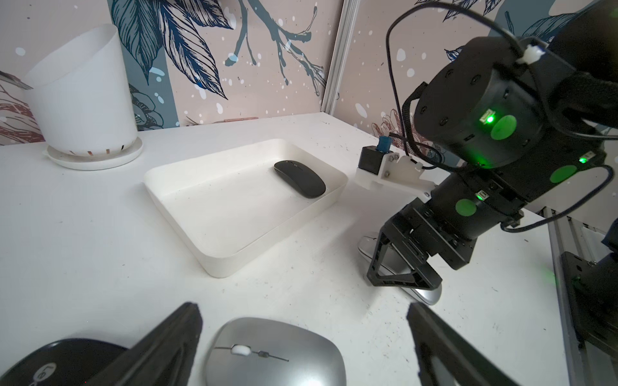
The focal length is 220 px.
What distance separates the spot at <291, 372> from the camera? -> roughly 16.4 cm
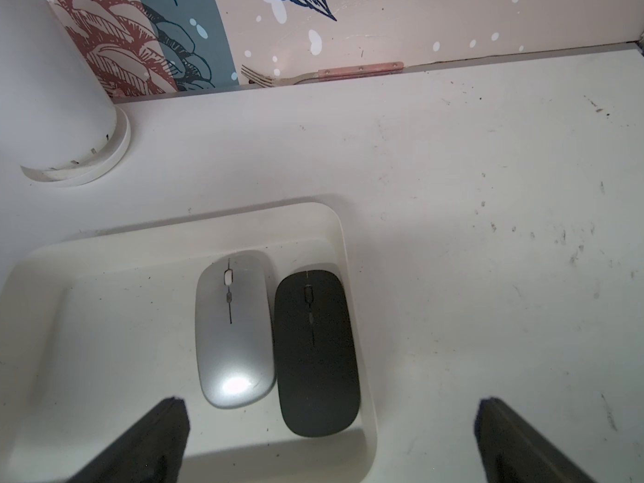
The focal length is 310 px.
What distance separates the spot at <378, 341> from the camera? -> roughly 24.8 cm
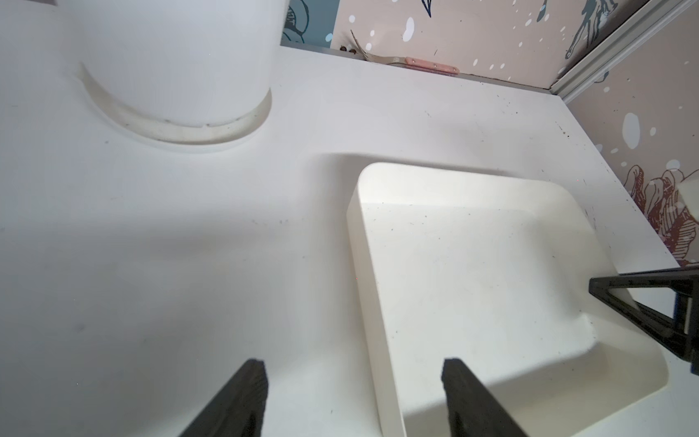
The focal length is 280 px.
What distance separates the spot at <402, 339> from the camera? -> roughly 19.7 cm
